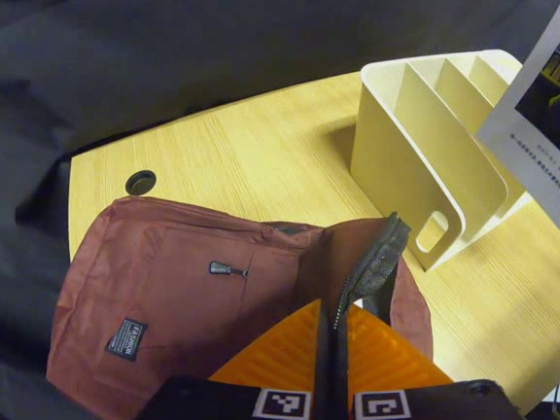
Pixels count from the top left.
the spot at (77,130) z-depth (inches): 18.3
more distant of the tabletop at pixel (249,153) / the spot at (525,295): tabletop at pixel (249,153)
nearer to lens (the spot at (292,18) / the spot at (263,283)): spot at (263,283)
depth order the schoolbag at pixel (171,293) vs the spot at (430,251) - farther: spot at (430,251)
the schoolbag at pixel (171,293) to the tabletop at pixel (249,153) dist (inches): 12.7
